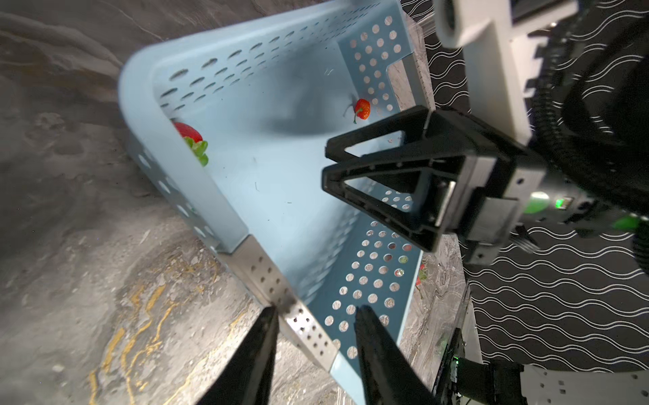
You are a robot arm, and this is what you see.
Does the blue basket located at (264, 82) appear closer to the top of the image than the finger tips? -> Yes.
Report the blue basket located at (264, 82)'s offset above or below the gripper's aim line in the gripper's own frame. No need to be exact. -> 0.08 meters up.
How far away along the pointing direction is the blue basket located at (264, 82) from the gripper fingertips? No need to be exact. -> 0.16 meters.
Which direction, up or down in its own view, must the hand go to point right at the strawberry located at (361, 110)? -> Up.
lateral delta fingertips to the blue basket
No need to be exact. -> 0.05 meters left.
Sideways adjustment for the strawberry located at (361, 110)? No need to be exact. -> 0.06 meters right.
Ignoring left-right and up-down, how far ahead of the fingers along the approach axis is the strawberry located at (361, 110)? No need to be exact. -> 0.25 meters.
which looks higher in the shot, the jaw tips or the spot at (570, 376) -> The jaw tips.
